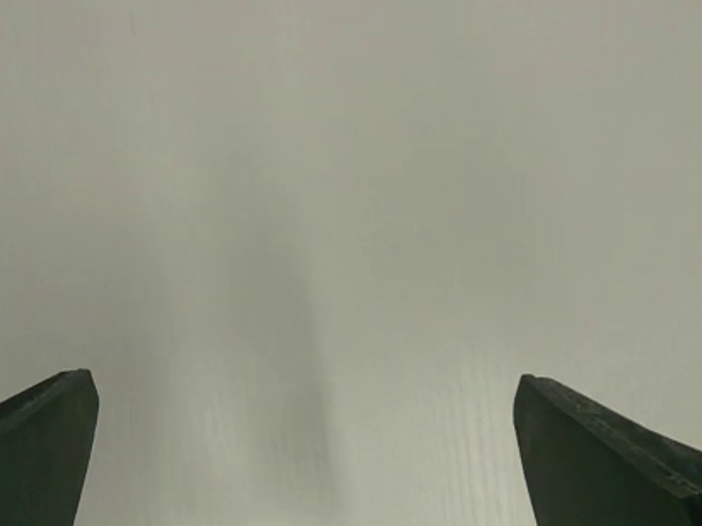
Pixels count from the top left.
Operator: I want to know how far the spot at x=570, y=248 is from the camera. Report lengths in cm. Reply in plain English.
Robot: The distance between the lens and the spot at x=570, y=248 is 33.3 centimetres.
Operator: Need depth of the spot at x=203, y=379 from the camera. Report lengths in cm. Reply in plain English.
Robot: From the lens, the spot at x=203, y=379 is about 28.0 centimetres away.
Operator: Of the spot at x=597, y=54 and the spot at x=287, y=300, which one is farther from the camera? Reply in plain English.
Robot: In terms of distance to the camera, between the spot at x=287, y=300 and the spot at x=597, y=54 the larger belongs to the spot at x=597, y=54.
